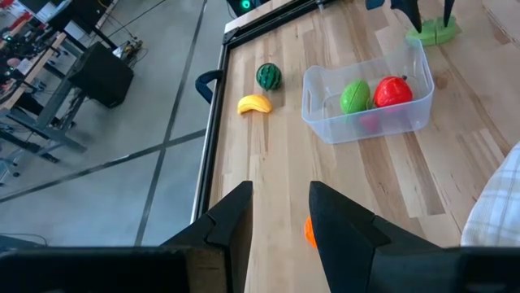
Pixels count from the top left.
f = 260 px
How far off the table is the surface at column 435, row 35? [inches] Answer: Its height is 0.8 inches.
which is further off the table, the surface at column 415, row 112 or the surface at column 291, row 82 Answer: It's the surface at column 415, row 112.
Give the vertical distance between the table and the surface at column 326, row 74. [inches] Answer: It's 1.9 inches up.
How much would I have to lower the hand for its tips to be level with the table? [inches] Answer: I'd estimate 12.6 inches.
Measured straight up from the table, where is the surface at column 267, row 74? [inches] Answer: It's 2.0 inches up.
